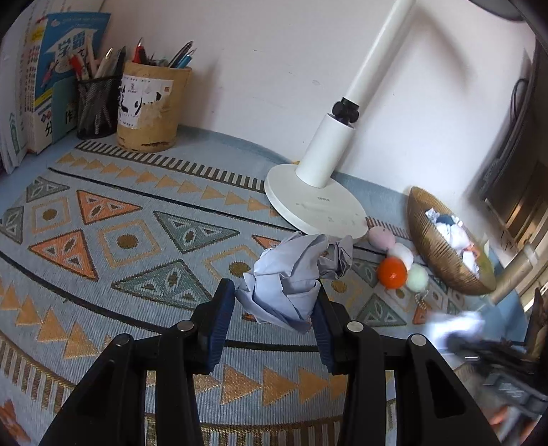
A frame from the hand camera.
Q1. What is the true 3D distance from the patterned cloth at (128, 239) to the woven basket at (446, 260) (centimeters)?
A1. 38.4 centimeters.

Q2. How much distance separates the camera from the patterned cloth at (128, 239) (centimeters)?
A2. 15.5 centimeters.

Q3. Along the viewing direction, how far away is the woven basket at (446, 260) (centimeters)?
A3. 24.4 centimeters.

Q4. Estimate the distance between the camera and the bluish paper wad at (292, 279). I need it in centimeters.
A4. 10.2 centimeters.

Q5. From where this photo was taken, how far away is pixel (152, 112) (centimeters)?
A5. 21.9 centimeters.

Q6. How distant is the bluish paper wad at (292, 279) from pixel (152, 112) (centimeters)?
A6. 25.8 centimeters.

Q7. Tell me the distance from the viewpoint to pixel (179, 52). I need it in centimeters.
A7. 19.9 centimeters.

